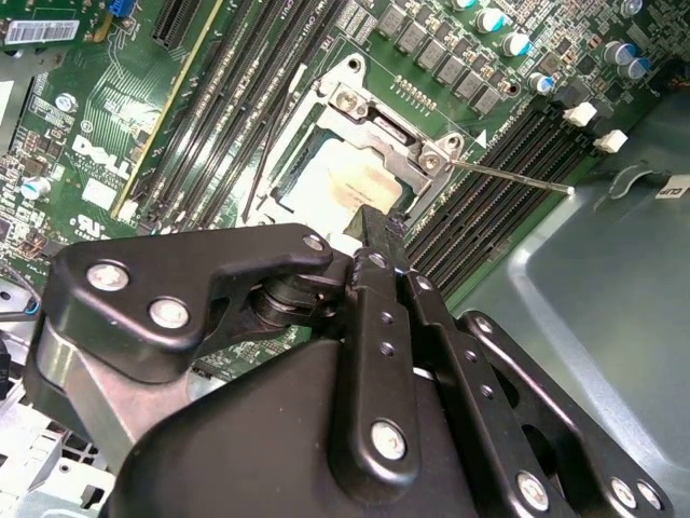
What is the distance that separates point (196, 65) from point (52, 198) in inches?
4.16

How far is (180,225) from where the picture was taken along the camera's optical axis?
20.6 centimetres

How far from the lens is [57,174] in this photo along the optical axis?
196mm

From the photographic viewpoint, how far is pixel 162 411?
0.214ft

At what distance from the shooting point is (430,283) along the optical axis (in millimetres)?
133

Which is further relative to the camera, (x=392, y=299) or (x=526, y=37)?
(x=526, y=37)

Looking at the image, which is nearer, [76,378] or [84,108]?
[76,378]

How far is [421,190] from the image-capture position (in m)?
0.20

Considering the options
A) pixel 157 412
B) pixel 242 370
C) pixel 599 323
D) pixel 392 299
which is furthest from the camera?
pixel 242 370

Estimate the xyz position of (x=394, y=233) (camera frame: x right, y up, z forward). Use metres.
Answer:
(0.018, 0.008, 0.155)

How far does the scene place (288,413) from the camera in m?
0.07

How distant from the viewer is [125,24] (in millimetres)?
168

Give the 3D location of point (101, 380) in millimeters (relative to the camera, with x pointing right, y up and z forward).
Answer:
(-37, -19, 65)

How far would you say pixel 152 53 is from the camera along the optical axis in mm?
173

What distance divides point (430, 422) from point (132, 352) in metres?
0.05

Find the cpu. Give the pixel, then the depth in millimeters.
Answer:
[340,183], 194 millimeters

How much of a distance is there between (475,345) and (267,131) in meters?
0.13

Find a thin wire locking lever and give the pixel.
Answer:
(512, 176)

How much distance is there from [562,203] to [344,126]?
0.376 ft
